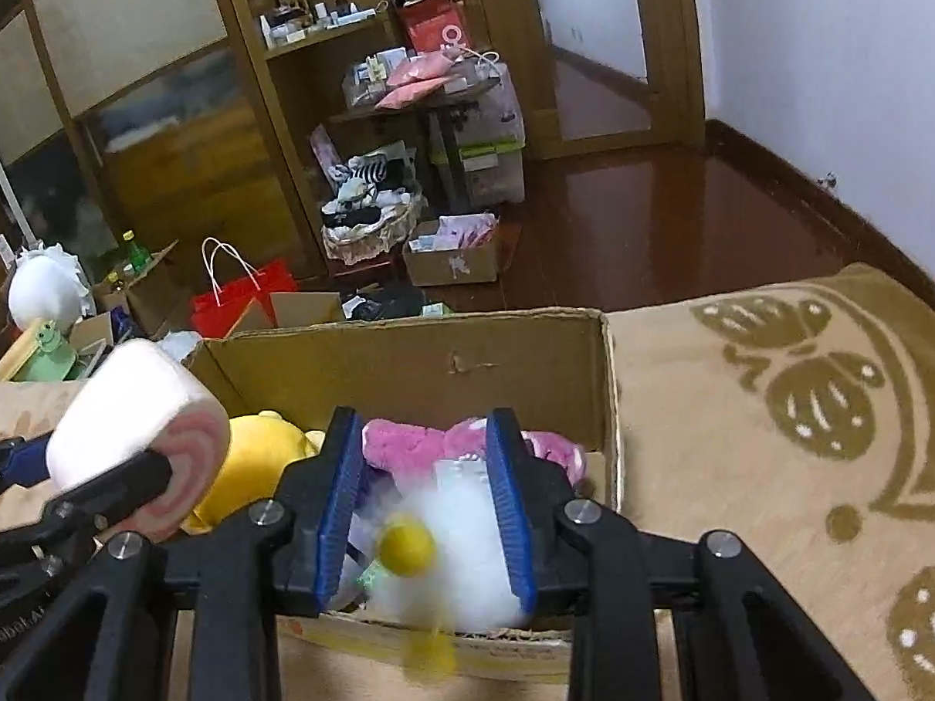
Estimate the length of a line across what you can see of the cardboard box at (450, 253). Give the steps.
Physical size ≈ 23.9 cm
Edge pixels: (403, 253), (498, 253)
Apparent size = 498 - 403 = 95 px
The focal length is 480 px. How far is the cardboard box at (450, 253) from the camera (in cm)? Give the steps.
Distance from the camera = focal length * physical size / apparent size = 480 * 23.9 / 95 = 120.8 cm
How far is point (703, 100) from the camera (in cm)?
159.7
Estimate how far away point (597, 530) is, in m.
0.070
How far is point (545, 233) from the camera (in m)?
1.389
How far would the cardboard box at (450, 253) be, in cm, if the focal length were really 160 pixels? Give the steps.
Distance from the camera = focal length * physical size / apparent size = 160 * 23.9 / 95 = 40.3 cm
